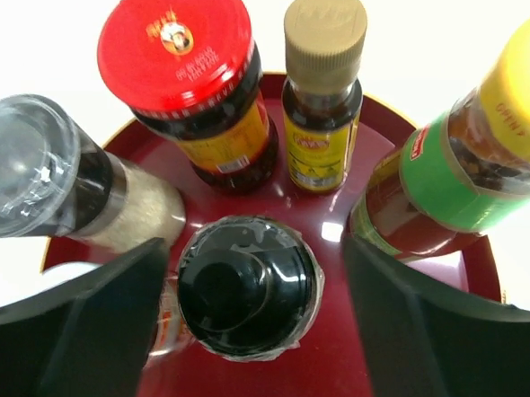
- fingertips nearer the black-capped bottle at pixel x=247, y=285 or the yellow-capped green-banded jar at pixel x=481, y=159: The black-capped bottle
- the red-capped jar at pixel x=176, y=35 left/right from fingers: 3.1 cm left
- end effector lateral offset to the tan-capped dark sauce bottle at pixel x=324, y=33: 2.4 cm right
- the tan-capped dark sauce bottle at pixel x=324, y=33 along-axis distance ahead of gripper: 3.3 cm
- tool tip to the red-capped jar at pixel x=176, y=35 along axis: 6.0 cm
